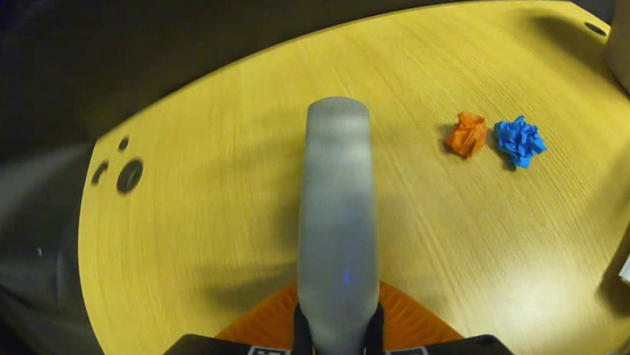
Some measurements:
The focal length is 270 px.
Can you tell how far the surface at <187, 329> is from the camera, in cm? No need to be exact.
roughly 17 centimeters
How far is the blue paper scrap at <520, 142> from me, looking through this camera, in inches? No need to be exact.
roughly 6 inches
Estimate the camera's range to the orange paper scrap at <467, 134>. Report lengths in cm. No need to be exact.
roughly 18 centimeters
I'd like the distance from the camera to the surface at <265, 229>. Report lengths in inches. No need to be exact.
roughly 8 inches
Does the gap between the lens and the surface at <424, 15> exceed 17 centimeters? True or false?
true
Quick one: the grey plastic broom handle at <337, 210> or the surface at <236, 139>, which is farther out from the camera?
the surface at <236, 139>
